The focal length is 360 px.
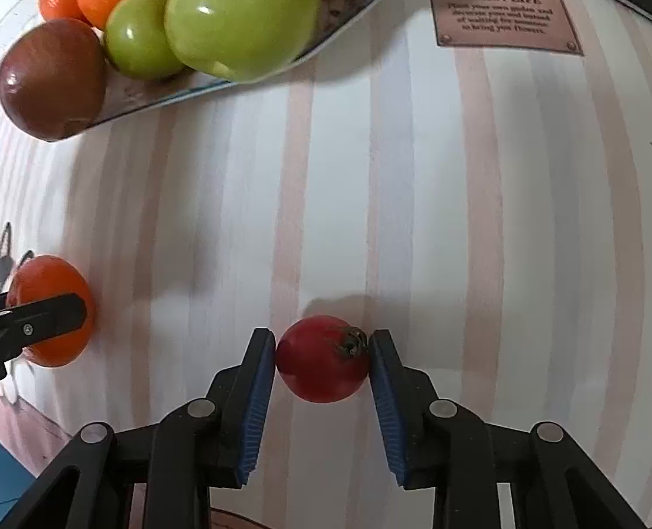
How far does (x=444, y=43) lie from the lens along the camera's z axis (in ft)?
0.45

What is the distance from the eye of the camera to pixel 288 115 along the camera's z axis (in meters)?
0.15

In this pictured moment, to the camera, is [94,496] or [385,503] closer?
[94,496]

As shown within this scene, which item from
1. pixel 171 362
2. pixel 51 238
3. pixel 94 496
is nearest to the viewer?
pixel 94 496

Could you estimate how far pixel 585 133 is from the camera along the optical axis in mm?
116

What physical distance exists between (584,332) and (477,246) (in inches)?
2.23

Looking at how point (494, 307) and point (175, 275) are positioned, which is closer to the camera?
point (494, 307)

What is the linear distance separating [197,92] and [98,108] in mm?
59

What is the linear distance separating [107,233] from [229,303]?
0.10 meters

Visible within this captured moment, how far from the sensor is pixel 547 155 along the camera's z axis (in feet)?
0.40

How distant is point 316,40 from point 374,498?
0.18 m

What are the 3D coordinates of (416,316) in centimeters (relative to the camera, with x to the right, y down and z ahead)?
(3.4, 2.0, 13.2)

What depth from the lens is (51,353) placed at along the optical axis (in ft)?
0.47

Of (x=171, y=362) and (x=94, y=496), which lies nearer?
(x=94, y=496)

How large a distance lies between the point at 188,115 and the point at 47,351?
14.6 centimetres

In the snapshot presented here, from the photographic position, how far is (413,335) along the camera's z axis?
0.13m

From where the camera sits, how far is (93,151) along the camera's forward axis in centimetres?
19.7

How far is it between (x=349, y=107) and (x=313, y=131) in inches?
0.75

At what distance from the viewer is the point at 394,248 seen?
13.7cm

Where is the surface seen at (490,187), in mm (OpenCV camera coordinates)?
(63, -29, 128)

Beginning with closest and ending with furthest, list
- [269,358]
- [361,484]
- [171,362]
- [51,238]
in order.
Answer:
[269,358] < [361,484] < [171,362] < [51,238]

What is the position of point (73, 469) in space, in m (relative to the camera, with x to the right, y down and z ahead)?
(-0.050, 0.042, 0.051)

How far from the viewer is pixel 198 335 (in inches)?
6.23
